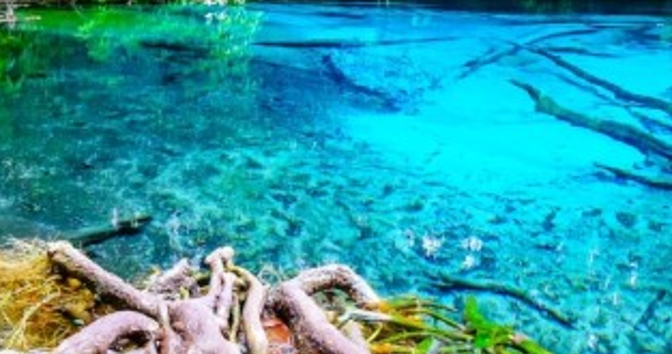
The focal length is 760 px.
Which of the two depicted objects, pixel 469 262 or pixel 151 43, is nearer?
pixel 469 262

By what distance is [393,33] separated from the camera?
12.6 m

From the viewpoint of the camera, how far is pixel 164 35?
1241 centimetres

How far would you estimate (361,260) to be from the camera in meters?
4.00

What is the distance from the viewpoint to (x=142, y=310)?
2524 millimetres

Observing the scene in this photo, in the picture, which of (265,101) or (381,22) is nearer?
(265,101)

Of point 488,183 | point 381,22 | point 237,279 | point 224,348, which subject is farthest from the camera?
point 381,22

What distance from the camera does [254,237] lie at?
4235 millimetres

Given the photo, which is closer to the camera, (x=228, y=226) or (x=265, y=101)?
(x=228, y=226)

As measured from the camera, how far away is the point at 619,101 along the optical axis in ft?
25.9

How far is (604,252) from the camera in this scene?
426 centimetres

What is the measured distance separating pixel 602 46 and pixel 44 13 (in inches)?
409

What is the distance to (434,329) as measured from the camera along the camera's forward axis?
2.90m

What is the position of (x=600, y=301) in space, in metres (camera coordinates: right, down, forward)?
(1.26, 0.59, 3.66)

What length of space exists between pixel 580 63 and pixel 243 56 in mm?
4506

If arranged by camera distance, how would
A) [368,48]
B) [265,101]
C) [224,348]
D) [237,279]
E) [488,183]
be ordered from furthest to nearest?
[368,48]
[265,101]
[488,183]
[237,279]
[224,348]

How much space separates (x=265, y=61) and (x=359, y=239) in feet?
20.6

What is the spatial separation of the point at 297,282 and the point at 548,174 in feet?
10.9

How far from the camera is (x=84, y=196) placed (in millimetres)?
4828

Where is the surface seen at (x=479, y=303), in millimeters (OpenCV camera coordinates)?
(670, 591, 3582)

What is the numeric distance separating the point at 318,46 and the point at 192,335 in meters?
9.37

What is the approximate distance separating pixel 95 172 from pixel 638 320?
365cm

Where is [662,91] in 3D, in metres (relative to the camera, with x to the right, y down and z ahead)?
(3.55, -0.94, 8.37)
